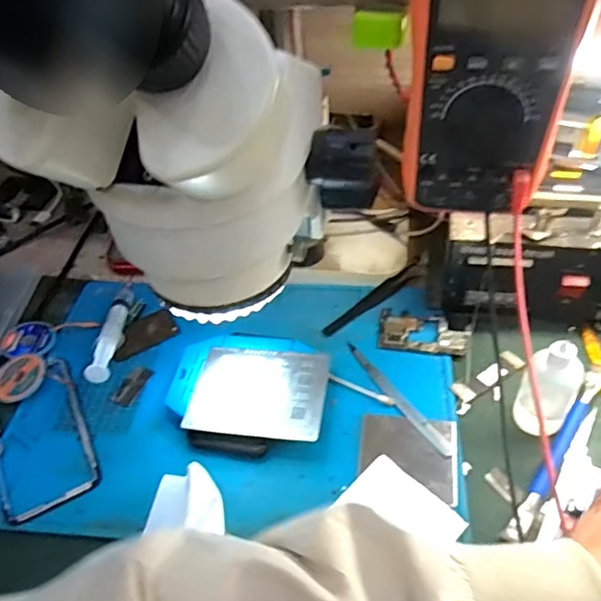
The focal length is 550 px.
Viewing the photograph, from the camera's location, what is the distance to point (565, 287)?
1.420ft

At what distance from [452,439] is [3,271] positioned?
1.501 ft

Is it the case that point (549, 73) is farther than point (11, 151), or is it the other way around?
point (549, 73)

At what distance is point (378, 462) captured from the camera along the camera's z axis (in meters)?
0.387

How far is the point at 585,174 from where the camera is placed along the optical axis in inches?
17.15

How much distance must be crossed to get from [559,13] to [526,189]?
4.04 inches

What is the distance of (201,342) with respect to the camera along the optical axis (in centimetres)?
46.0

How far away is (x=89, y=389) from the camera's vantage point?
0.457 metres

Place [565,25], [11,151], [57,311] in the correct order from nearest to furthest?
[11,151], [565,25], [57,311]

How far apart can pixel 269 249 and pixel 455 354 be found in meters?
0.227

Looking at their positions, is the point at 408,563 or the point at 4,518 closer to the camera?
the point at 408,563

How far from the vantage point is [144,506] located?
0.386 m

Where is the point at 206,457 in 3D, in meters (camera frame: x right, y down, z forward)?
(-0.070, 0.116, 0.406)

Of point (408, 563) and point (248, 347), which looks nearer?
point (408, 563)

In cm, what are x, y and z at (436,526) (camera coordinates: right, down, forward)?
(8.7, 14.5, 35.0)

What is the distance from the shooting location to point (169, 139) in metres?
0.197

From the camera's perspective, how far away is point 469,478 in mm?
380

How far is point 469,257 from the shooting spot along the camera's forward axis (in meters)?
0.438

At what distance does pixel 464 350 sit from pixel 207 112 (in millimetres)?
322

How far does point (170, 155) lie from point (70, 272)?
0.423 metres

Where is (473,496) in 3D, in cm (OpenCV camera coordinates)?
(11.7, 13.3, 36.9)

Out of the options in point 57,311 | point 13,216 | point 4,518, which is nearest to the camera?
point 4,518

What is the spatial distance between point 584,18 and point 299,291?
29.9 centimetres
